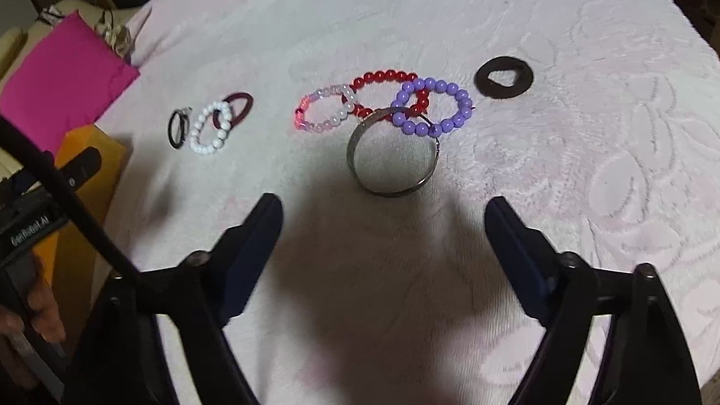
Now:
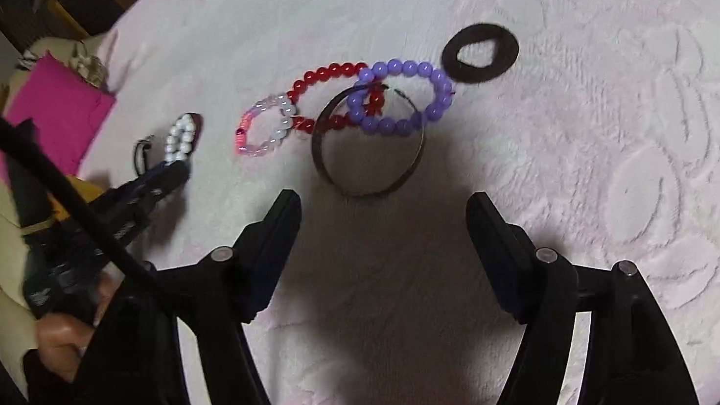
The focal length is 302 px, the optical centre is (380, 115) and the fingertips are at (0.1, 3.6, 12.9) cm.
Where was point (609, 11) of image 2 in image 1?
[604, 59]
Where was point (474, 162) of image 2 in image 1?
[497, 150]
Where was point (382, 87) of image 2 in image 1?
[426, 93]
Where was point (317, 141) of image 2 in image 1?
[358, 133]
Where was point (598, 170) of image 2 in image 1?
[585, 165]
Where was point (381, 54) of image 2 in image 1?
[427, 69]
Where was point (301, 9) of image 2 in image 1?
[354, 23]
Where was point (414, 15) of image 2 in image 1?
[454, 44]
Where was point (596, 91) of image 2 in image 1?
[587, 113]
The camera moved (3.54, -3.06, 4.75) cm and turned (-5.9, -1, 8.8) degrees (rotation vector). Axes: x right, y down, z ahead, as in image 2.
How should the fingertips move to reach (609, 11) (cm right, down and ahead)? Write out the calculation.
Match in image 1: (604, 59)
Lens distortion: noticeable, but triangulation still works here
With the camera's turn undone = (604, 59) rotated by (5.9, 1, -8.8) degrees = (605, -11)
Parallax in y = -11 − 11 = -22 px
Pixels from centre = -11 − 115 = -126 px
Depth = (focal length × move down − pixels from centre × move ahead) ÷ parallax = (302 × (-3.06) − (-126) × 4.75) ÷ (-22) = (-924.12 − (-598.5)) ÷ (-22) = -325.62 ÷ (-22) = 14.8 cm
Right of the camera ≈ 15.1 cm
Down from the camera ≈ -6.8 cm
From the fingertips = (right, down, depth) − fingertips = (15.1, -6.8, 14.8) − (0.1, 3.6, 12.9) = (15.0, -10.4, 1.9) cm
Between the fingers? no
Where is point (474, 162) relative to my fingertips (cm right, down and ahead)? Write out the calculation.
Match in image 1: (497, 150)
Lens distortion: small
With the camera's turn undone = (497, 150) rotated by (5.9, 1, -8.8) degrees = (504, 100)
Parallax in y = 100 − 162 = -62 px
Pixels from centre = 100 − 115 = -15 px
Depth = (focal length × move down − pixels from centre × move ahead) ÷ parallax = (302 × (-3.06) − (-15) × 4.75) ÷ (-62) = (-924.12 − (-71.25)) ÷ (-62) = -852.87 ÷ (-62) = 13.8 cm
Right of the camera = (x − centre x) × depth ÷ focal length = (474 − 380) × 13.8 ÷ 302 = 4.3 cm
Down from the camera = (y − centre y) × depth ÷ focal length = (162 − 115) × 13.8 ÷ 302 = 2.1 cm
From the fingertips = (right, down, depth) − fingertips = (4.3, 2.1, 13.8) − (0.1, 3.6, 12.9) = (4.2, -1.5, 0.9) cm
Between the fingers? maybe
